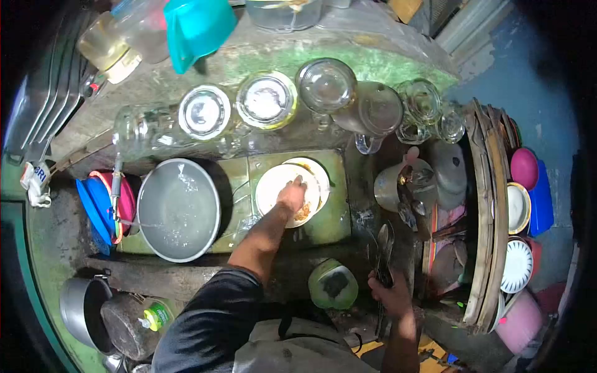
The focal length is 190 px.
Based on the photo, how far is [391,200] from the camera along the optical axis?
0.43 m

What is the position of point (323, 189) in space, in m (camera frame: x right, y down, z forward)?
(0.114, -0.027, 0.722)

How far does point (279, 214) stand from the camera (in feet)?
1.68

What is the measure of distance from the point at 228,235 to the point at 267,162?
1.147 feet

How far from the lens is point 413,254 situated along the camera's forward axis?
21.65 inches

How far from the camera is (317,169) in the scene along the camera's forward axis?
28.62 inches

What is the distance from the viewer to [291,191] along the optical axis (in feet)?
2.00

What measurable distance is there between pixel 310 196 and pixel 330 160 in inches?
8.40

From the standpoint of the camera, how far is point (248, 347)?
17.7 cm

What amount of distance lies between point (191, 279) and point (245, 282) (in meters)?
0.39

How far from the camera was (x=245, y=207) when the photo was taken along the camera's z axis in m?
0.77

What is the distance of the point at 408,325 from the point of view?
281 millimetres

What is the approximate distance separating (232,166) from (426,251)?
44.08 inches

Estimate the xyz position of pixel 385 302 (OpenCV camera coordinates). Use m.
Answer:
(0.191, 0.218, 0.318)

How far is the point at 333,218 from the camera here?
790 millimetres

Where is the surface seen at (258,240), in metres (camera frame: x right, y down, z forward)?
(-0.069, 0.087, 0.367)

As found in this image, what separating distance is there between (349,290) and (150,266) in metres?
0.72
